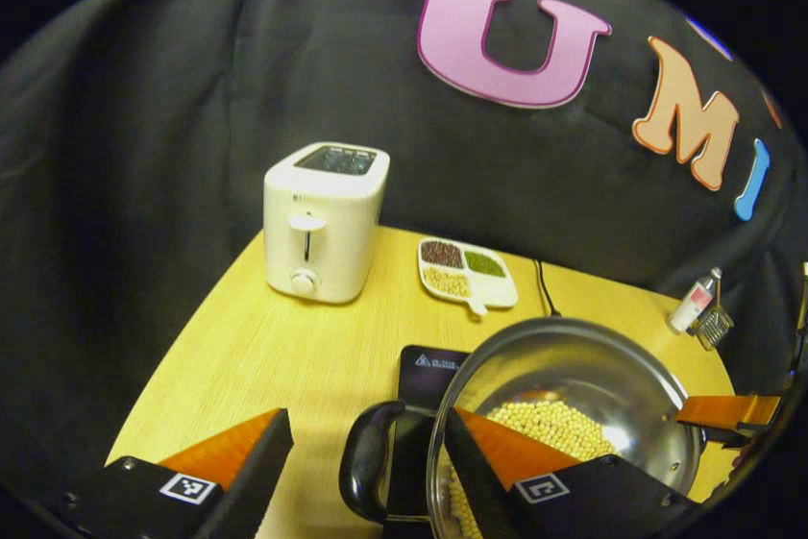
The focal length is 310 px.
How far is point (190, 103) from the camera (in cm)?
32.9
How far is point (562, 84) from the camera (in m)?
0.305
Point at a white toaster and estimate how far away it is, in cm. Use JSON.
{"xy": [327, 182], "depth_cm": 28.0}
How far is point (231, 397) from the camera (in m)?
0.233
